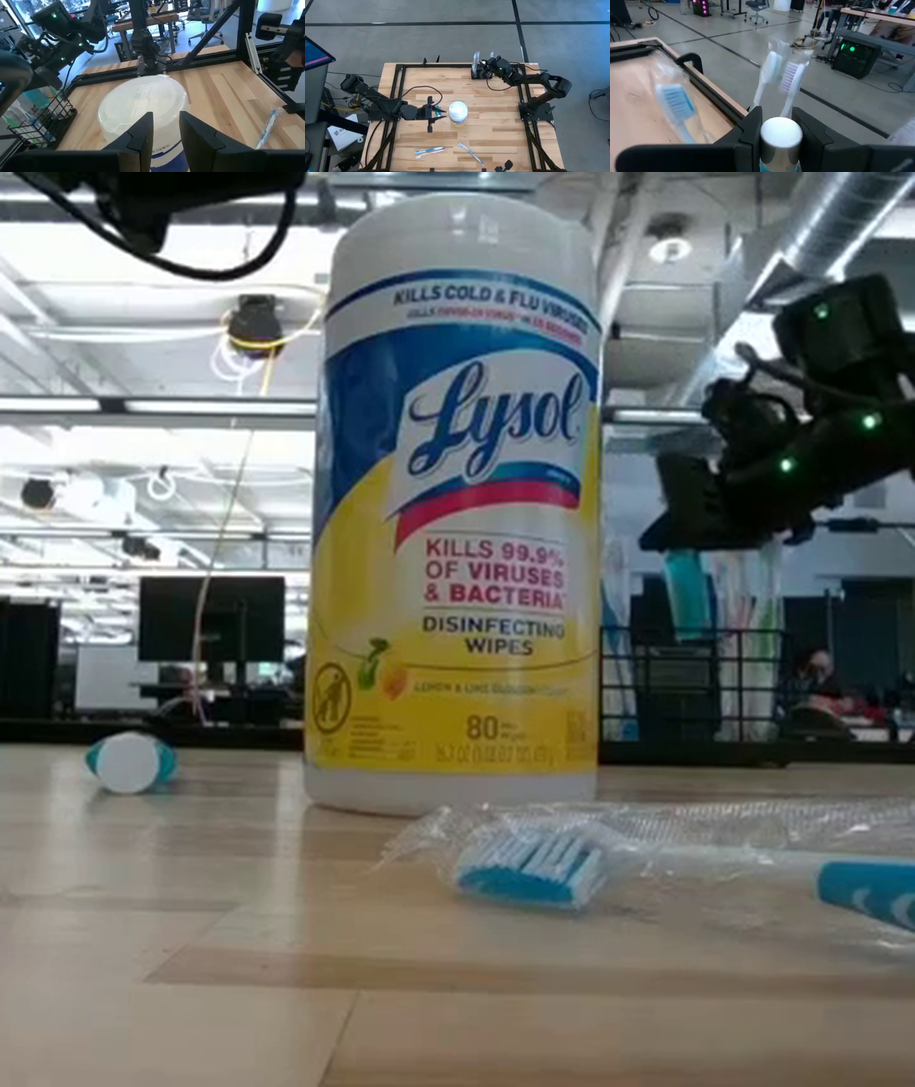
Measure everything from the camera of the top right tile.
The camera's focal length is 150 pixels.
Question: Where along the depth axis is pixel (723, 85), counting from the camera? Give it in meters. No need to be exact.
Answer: 1.84m

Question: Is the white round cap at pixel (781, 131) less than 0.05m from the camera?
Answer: No

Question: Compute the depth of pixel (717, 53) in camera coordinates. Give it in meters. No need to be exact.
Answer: 2.53m

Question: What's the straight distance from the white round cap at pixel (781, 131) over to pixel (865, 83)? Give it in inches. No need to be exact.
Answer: 101in

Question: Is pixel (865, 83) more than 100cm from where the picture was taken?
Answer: Yes

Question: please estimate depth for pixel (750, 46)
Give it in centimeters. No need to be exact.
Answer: 293cm

